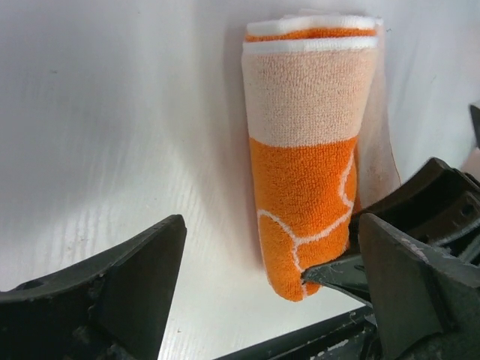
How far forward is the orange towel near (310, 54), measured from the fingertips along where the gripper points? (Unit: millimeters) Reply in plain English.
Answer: The gripper's remaining advance to be level with the orange towel near (310, 54) is 62 mm.
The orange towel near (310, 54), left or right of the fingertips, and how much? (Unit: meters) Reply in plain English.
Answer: Lining my fingers up with the orange towel near (310, 54) takes a sideways move of 0.019 m right.
